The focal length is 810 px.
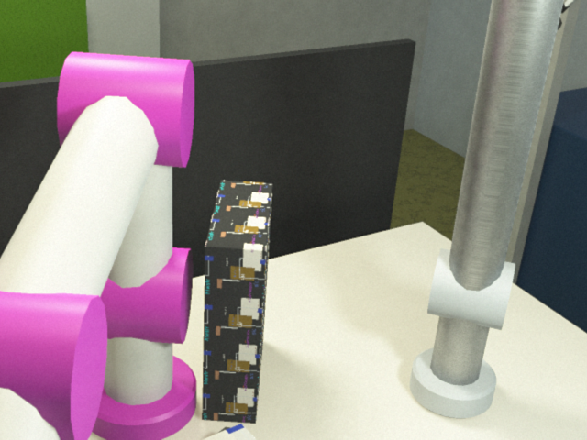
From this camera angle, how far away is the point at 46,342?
0.506 m

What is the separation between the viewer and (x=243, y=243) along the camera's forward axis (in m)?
0.824

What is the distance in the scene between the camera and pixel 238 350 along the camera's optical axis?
874 mm

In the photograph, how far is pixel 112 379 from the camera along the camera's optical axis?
0.877m

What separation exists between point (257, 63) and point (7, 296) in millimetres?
732

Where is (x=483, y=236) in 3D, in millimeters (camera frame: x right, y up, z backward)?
(196, -18, -838)

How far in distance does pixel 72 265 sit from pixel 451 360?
1.692ft

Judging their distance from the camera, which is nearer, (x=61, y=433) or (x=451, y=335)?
(x=61, y=433)

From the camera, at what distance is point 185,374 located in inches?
36.87

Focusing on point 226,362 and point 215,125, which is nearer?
point 226,362

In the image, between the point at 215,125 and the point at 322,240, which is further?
the point at 322,240

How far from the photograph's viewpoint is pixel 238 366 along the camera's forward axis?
88.4cm

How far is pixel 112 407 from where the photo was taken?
879 mm

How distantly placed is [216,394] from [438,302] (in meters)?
0.268

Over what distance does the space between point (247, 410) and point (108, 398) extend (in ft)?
0.507

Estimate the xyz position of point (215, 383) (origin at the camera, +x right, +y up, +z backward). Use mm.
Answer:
(-87, -182, -896)

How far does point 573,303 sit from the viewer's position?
245.0 centimetres
